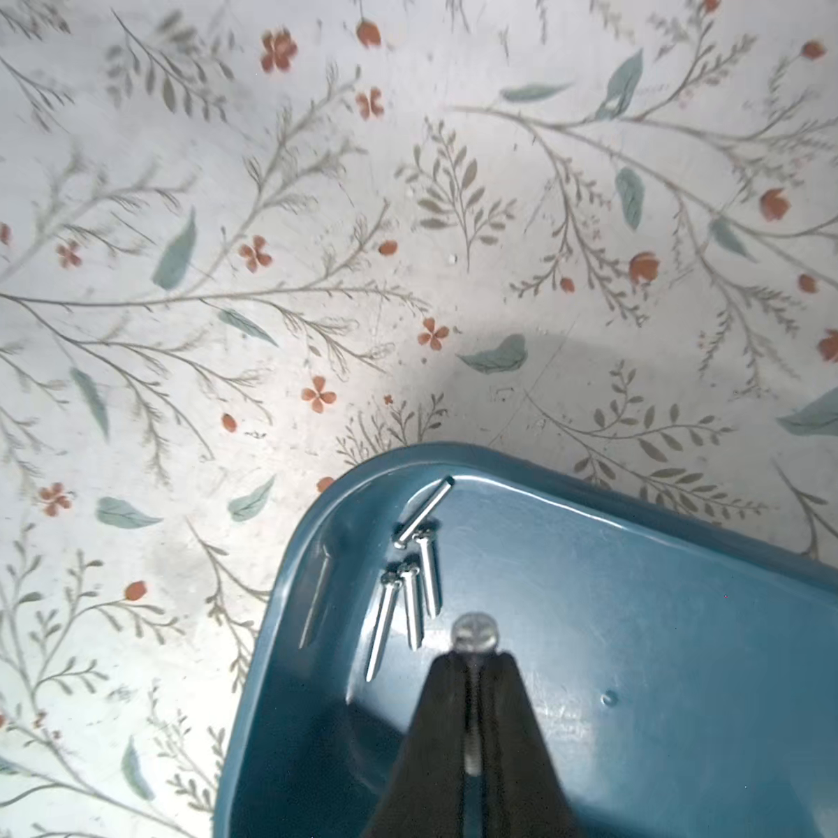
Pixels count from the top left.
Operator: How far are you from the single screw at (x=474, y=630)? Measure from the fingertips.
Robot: 0.9 centimetres
